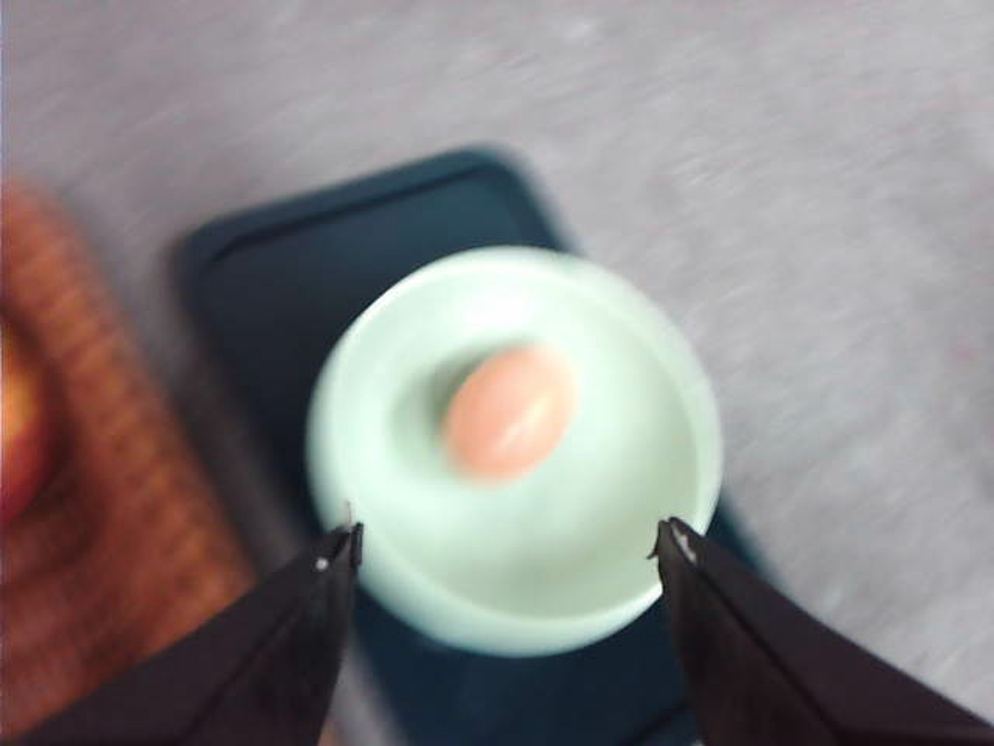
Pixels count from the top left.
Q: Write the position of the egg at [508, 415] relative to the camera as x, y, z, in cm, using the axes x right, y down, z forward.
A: (-0.3, 1.8, 28.2)
